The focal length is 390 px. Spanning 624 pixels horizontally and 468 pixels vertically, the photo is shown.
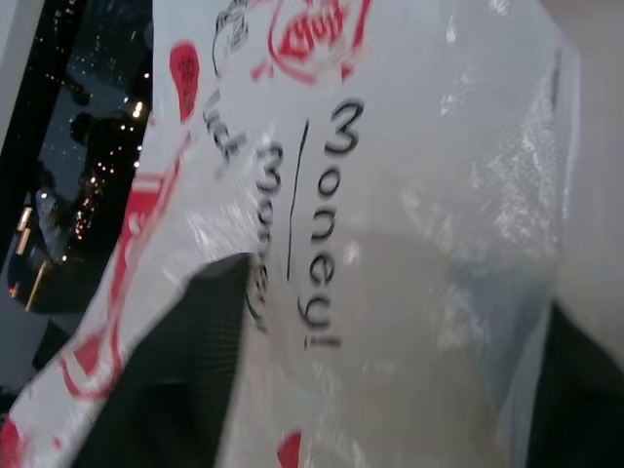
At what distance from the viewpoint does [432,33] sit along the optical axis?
0.09 meters

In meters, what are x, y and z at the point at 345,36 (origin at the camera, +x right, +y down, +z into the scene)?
(0.008, -0.048, 0.094)

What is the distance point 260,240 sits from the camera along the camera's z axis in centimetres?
10.4

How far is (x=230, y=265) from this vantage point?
8.6 cm

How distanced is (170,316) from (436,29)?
89 mm

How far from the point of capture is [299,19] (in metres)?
0.10

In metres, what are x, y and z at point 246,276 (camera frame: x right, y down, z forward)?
(-0.015, 0.009, 0.086)

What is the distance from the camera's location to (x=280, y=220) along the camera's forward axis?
106 mm

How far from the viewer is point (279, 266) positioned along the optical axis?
0.10 meters

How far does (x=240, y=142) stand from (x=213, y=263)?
0.04m

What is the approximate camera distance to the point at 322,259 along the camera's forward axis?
0.329 feet

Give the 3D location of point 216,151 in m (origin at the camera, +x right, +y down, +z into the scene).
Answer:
(-0.029, -0.025, 0.118)

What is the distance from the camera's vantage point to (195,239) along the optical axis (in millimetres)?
116

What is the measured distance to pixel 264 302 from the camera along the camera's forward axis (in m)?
0.10
